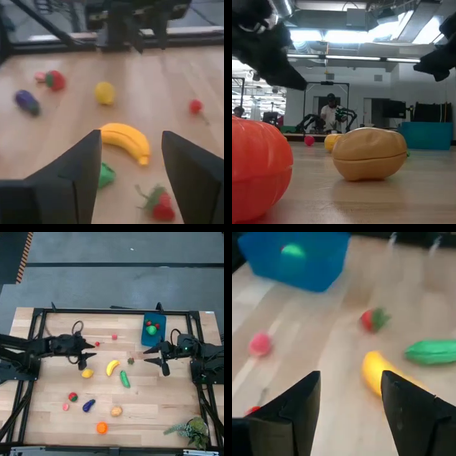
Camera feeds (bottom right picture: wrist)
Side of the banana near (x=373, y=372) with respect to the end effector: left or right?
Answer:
Right.
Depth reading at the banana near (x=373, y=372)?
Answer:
Approx. 23.9 cm.
